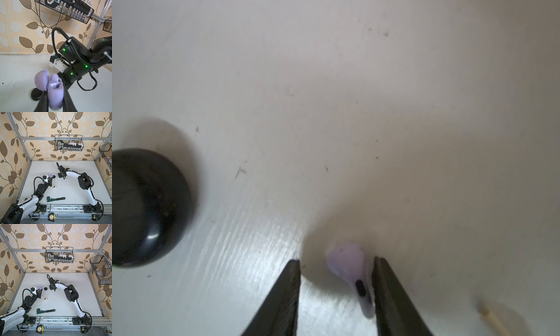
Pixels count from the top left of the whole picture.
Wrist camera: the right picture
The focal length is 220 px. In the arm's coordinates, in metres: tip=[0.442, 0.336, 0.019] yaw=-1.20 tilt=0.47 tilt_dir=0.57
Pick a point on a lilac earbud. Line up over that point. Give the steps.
Lilac earbud: pixel (349, 266)
Going straight down, the gripper lands at: (334, 269)
Offset right in the image ≈ 0.007 m
Offset up in the image ≈ 0.002 m
Image right, in the arm's axes = (cos(yaw), sin(yaw)) = (cos(-1.20), sin(-1.20)) = (0.362, -0.932)
Image up, in the arm's axes = (-sin(yaw), cos(yaw)) = (0.932, 0.362)
Move = offset right × image right + offset up × image up = 0.007 × (0.362, -0.932) + 0.002 × (0.932, 0.362) = (0.004, -0.006) m
New position = tip + move = (0.442, 0.336) + (0.004, -0.006) = (0.446, 0.330) m
Length of the move = √(0.004² + (-0.006)²) = 0.007 m
Lined up before the move (within 0.02 m)? 0.007 < 0.02, so yes
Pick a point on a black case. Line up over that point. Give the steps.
Black case: pixel (131, 206)
Going straight down, the gripper lands at: (334, 269)
Offset right in the image ≈ -0.083 m
Offset up in the image ≈ 0.028 m
Image right, in the arm's axes = (cos(yaw), sin(yaw)) = (cos(-1.20), sin(-1.20)) = (0.362, -0.932)
Image up, in the arm's axes = (-sin(yaw), cos(yaw)) = (0.932, 0.362)
Move = offset right × image right + offset up × image up = -0.083 × (0.362, -0.932) + 0.028 × (0.932, 0.362) = (-0.004, 0.087) m
New position = tip + move = (0.442, 0.336) + (-0.004, 0.087) = (0.438, 0.423) m
Length of the move = √((-0.004)² + 0.087²) = 0.087 m
Lined up before the move (within 0.02 m)? 0.087 ≥ 0.02, so no
